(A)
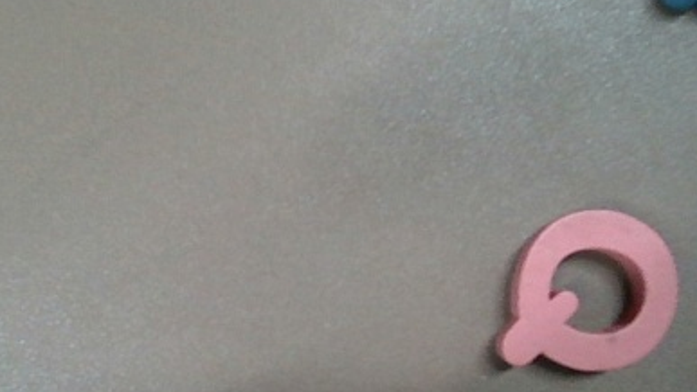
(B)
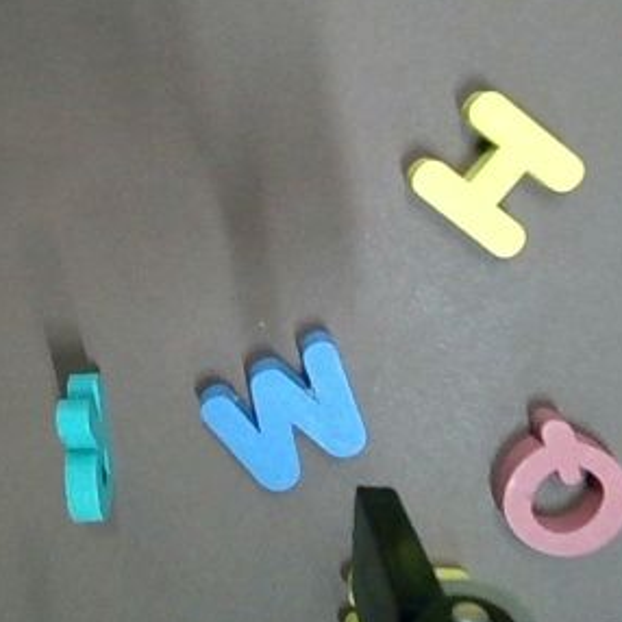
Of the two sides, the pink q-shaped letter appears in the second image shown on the right.
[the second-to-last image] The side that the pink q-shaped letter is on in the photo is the right.
